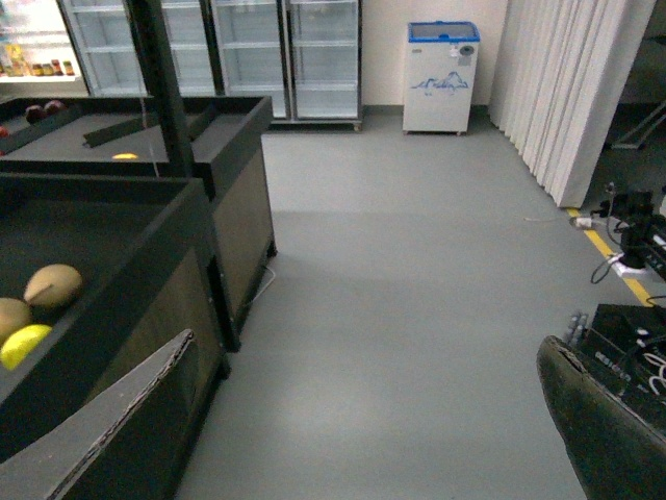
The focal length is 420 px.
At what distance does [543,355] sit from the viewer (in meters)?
0.097

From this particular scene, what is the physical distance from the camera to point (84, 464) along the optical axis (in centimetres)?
6.2

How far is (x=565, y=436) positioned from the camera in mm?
89

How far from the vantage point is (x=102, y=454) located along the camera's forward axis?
0.065 meters

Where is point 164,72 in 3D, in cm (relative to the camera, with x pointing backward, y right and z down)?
(-93.6, -38.3, -41.6)

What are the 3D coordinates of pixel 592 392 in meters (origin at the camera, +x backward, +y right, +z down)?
(-0.080, 0.051, 0.027)

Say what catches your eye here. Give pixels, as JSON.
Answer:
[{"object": "curtain", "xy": [573, 83]}, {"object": "white chest freezer", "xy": [443, 75]}]

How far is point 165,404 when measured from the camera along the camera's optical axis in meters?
0.083

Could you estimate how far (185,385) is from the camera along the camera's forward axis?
0.092 m

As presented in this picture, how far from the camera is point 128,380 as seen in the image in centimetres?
7.9

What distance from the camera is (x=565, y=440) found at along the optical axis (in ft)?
0.292
